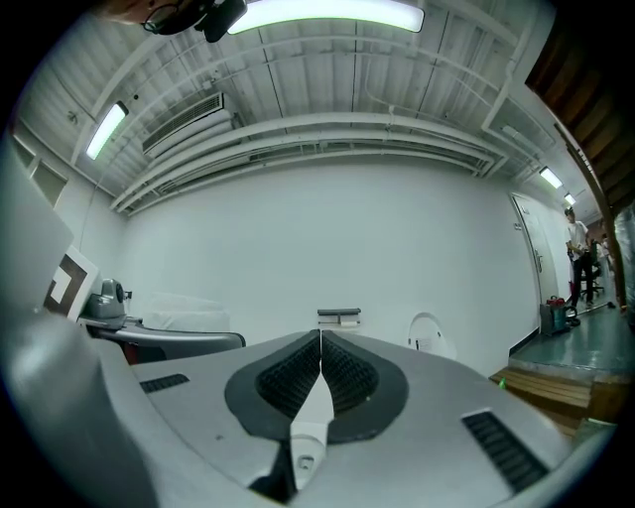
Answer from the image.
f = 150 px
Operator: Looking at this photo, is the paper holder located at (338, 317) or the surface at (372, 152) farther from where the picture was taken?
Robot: the surface at (372, 152)
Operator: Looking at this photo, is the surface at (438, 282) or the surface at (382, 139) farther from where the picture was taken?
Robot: the surface at (382, 139)
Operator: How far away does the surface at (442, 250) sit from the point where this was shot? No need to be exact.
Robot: 1.2m
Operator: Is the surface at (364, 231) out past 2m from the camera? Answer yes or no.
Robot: no
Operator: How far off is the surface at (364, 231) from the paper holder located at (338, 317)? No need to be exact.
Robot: 0.8m
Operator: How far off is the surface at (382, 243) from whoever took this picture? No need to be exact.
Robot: 1.2m
